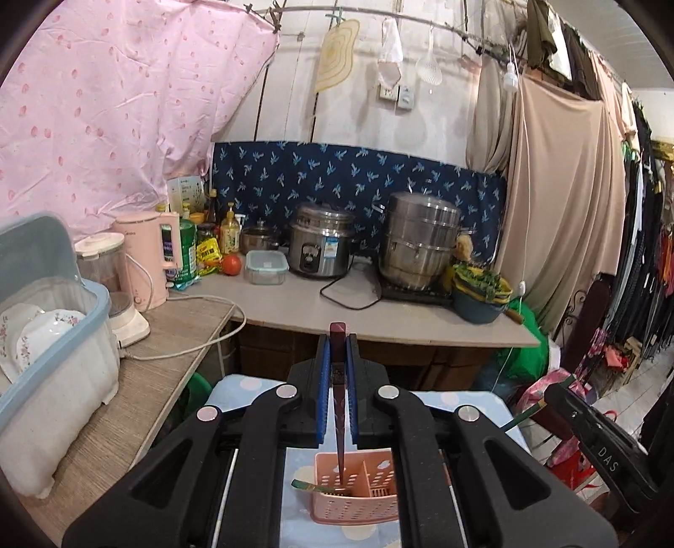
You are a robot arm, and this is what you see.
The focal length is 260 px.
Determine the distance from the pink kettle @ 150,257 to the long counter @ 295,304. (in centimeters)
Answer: approx 44.8 cm
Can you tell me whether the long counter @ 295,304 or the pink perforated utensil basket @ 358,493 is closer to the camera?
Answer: It's the pink perforated utensil basket.
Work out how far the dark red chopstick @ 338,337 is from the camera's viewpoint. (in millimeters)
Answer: About 117 mm.
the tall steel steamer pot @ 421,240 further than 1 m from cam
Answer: no
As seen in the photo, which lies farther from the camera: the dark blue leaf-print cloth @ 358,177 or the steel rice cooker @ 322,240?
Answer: The dark blue leaf-print cloth is the more distant one.
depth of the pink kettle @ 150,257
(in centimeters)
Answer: Roughly 52.8 cm.
